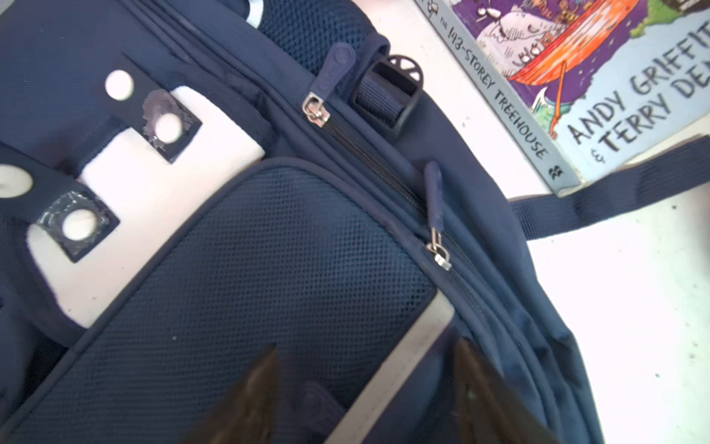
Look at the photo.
Which is the more faraway one, point <300, 287> or point <550, 67>?
Point <550, 67>.
is point <229, 163> closer than 7 centimeters to the camera
True or false?
False.
Report the depth value at point <474, 92>.
Around 16.4 centimeters.
